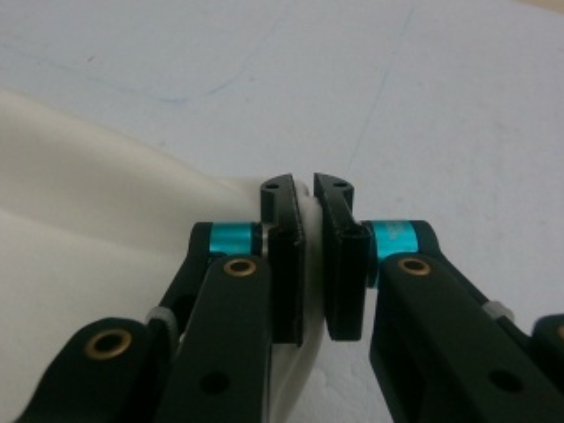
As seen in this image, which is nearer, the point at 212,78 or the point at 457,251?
the point at 457,251

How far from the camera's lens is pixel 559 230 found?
0.160m

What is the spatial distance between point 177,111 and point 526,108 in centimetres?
17.8

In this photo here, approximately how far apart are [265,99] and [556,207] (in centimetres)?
13.8

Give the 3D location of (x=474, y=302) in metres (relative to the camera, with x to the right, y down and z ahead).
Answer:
(0.031, 0.015, 0.064)

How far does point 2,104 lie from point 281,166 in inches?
4.71

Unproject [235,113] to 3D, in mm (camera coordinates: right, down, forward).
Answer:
(-23, -47, 183)

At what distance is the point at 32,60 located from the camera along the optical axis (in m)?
0.193

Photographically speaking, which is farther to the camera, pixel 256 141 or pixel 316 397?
pixel 256 141

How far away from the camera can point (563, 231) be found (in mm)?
160

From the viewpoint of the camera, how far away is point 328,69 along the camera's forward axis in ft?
0.682

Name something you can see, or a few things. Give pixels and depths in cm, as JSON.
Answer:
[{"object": "cloth", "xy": [69, 219], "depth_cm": 13.1}]

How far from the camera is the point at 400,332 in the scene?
0.216 feet

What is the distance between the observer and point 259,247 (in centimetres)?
8.3

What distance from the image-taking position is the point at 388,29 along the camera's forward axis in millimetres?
236

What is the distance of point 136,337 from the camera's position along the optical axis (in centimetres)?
5.7

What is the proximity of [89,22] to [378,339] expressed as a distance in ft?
0.770

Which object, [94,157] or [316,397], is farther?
[94,157]
